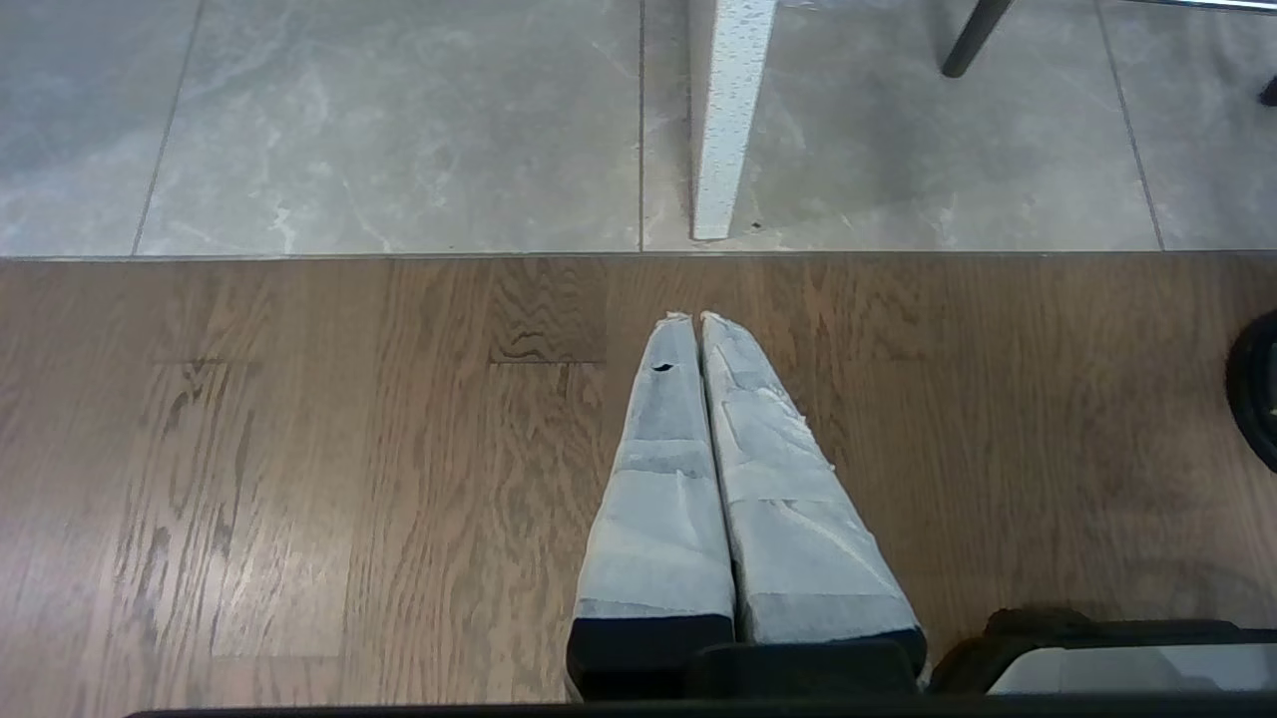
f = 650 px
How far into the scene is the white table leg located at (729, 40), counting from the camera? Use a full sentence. The distance between the camera and the white table leg located at (729, 40) comes out to 482 millimeters.
